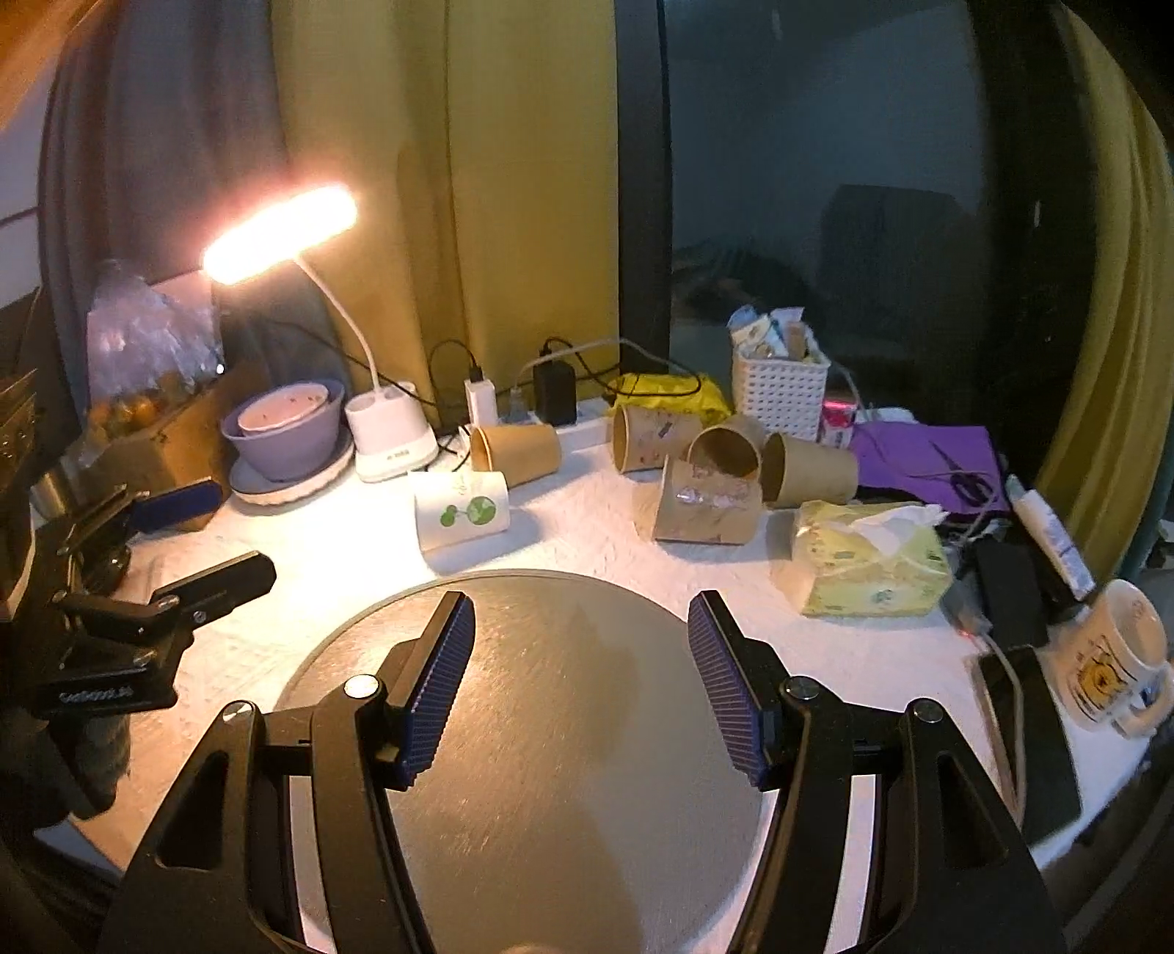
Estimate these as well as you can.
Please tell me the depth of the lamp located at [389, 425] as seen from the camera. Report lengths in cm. 49.6 cm.
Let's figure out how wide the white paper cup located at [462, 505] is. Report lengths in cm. 7.8 cm.
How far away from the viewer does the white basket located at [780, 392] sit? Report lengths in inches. 17.3 in.
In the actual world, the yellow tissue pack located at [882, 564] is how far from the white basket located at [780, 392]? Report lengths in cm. 23.3 cm.
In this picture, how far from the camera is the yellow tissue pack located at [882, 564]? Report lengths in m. 0.261 m.
